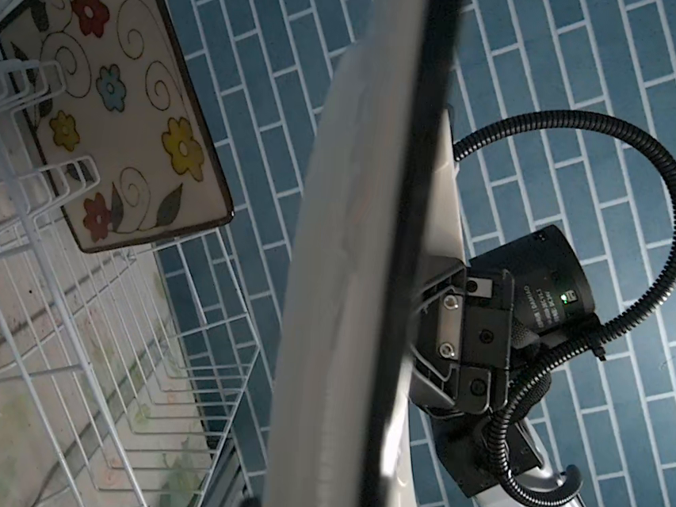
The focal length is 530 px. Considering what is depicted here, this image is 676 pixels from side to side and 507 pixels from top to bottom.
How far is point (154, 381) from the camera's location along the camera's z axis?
2.129 feet

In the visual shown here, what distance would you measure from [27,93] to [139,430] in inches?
14.13

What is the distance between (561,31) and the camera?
681mm

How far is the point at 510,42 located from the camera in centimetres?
69.0

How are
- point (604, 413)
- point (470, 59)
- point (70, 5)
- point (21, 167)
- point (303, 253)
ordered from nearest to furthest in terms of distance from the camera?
point (303, 253), point (70, 5), point (21, 167), point (470, 59), point (604, 413)

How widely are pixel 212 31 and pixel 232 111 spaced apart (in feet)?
0.355

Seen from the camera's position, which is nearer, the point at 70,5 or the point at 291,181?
the point at 70,5

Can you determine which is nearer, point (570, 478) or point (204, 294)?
point (570, 478)

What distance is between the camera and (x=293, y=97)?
0.718 metres

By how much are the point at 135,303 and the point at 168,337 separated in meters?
0.082

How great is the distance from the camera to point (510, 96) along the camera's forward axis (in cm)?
70.1

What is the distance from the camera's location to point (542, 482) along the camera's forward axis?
361 mm

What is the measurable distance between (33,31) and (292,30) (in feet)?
1.165

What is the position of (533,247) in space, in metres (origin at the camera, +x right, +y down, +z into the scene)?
(0.114, -0.004, 0.325)

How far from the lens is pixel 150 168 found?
0.435 meters

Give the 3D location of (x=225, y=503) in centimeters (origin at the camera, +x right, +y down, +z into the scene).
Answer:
(-15.9, 31.8, 75.1)

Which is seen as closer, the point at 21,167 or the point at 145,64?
the point at 145,64

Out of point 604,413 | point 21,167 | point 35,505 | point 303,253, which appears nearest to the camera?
point 303,253

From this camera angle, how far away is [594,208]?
2.340 ft

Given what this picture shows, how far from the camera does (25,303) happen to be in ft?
1.518

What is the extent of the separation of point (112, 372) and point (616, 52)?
69.8 centimetres

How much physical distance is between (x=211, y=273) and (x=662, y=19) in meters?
0.661

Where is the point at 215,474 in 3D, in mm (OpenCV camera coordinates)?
(-173, 279, 744)
